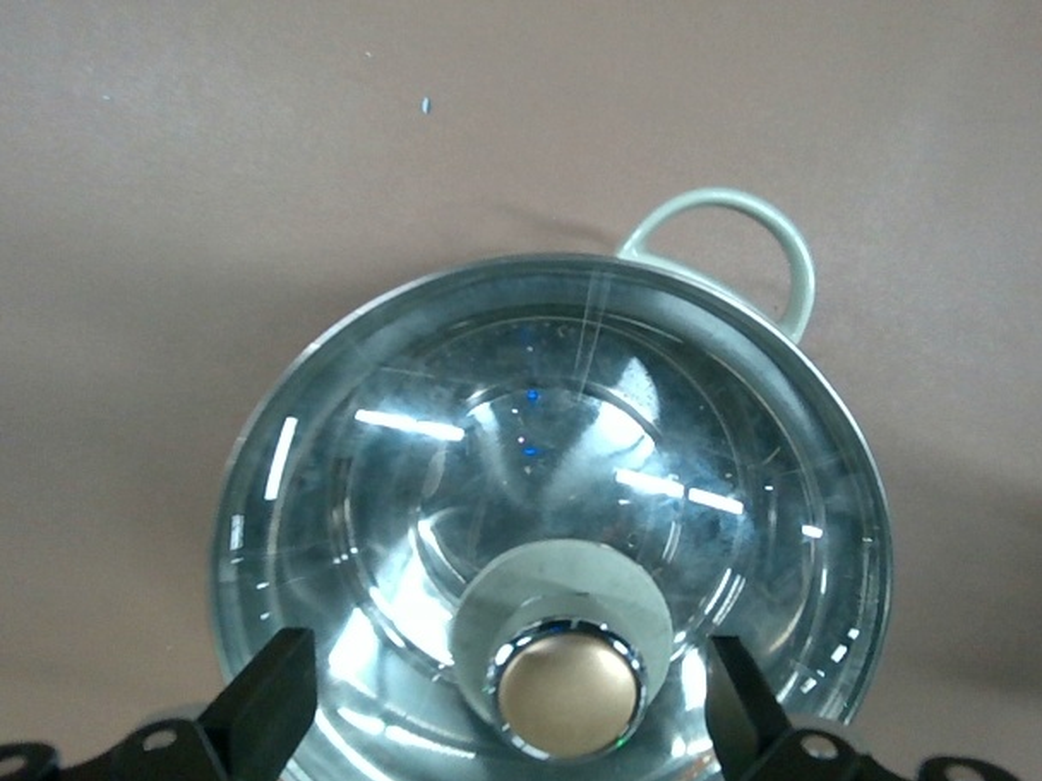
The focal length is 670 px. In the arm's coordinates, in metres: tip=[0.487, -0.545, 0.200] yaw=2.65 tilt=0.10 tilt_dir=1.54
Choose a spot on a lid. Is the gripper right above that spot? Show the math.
Lid: pixel (511, 403)
Where the gripper would land: (513, 627)
Error right in the image ~ -0.002 m
Error up in the image ~ 0.041 m
Image right, in the arm's axes = (cos(yaw), sin(yaw)) = (cos(2.65), sin(2.65)) = (-0.882, 0.472)
Image up, in the arm's axes = (-sin(yaw), cos(yaw)) = (-0.472, -0.882)
Move = error right * image right + error up * image up = -0.002 * (-0.882, 0.472) + 0.041 * (-0.472, -0.882) = (-0.018, -0.037) m
Goal = tip + move = (0.487, -0.545) + (-0.018, -0.037) = (0.469, -0.582) m
Distance to move = sqrt((-0.018)**2 + (-0.037)**2) = 0.041 m
Lined up (within 0.02 m)? 0.041 >= 0.02, so no
